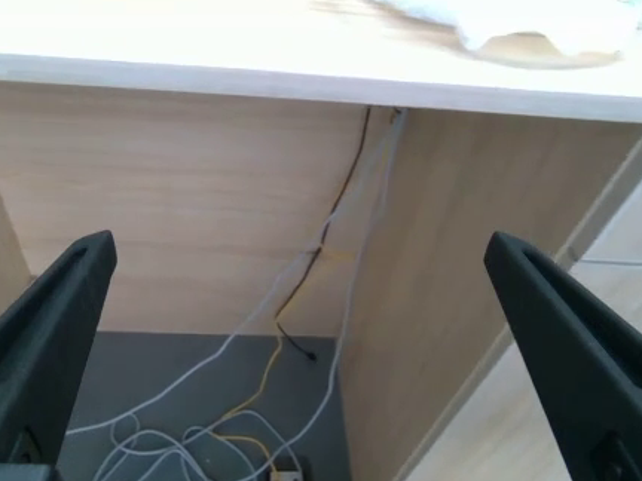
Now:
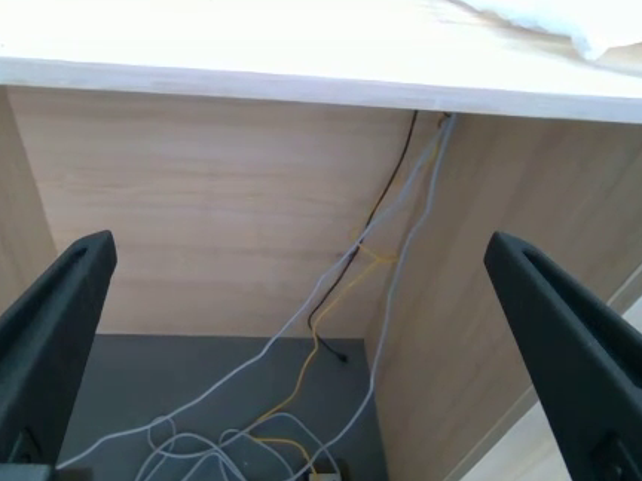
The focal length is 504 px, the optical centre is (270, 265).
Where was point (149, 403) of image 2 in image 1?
[113, 399]
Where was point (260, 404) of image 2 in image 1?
[225, 401]
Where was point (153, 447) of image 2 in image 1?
[115, 444]
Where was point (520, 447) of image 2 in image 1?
[462, 445]
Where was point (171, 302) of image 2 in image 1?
[137, 298]
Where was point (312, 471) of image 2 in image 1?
[273, 469]
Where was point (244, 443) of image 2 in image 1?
[207, 440]
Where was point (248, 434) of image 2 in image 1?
[212, 431]
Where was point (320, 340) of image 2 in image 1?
[287, 338]
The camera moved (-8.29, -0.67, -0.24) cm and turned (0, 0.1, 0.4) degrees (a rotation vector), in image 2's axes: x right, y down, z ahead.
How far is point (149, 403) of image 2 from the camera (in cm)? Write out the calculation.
Same point in image 1: (113, 399)
Lens distortion: small
Without the rotation = (113, 399) rotated by (0, -0.1, -0.4) degrees = (113, 400)
Shift in x = 113 - 149 = -36 px
Pixels from centre = 113 - 270 = -157 px
Depth = (focal length × move right - pixels from centre × move ahead) / shift = (504 × (-8.29) - (-157) × (-0.24)) / (-36) = (-4178.16 - 37.68) / (-36) = -4215.84 / (-36) = 117.1 cm
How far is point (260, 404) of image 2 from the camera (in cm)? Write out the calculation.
Same point in image 1: (225, 401)
Lens distortion: small
Without the rotation = (225, 401) rotated by (0, -0.1, -0.4) degrees = (225, 401)
Shift in x = 225 - 260 = -35 px
Pixels from centre = 225 - 270 = -45 px
Depth = (focal length × move right - pixels from centre × move ahead) / shift = (504 × (-8.29) - (-45) × (-0.24)) / (-35) = (-4178.16 - 10.8) / (-35) = -4188.96 / (-35) = 119.7 cm
